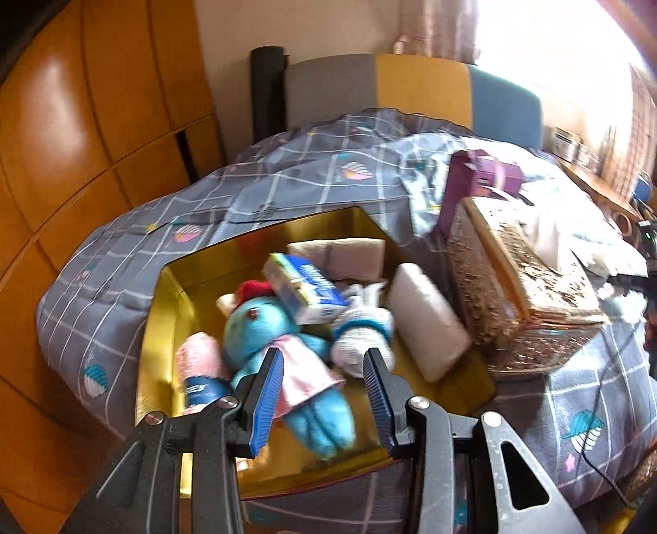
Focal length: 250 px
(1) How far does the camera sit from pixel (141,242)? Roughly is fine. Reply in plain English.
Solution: That's 45cm.
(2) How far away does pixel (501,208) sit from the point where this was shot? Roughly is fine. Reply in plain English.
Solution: The depth is 20cm.
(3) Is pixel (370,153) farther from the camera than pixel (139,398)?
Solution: yes
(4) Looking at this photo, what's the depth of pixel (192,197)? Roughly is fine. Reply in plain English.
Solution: Maybe 55cm.
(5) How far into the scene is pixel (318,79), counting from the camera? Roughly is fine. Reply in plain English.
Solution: I'd say 76cm.
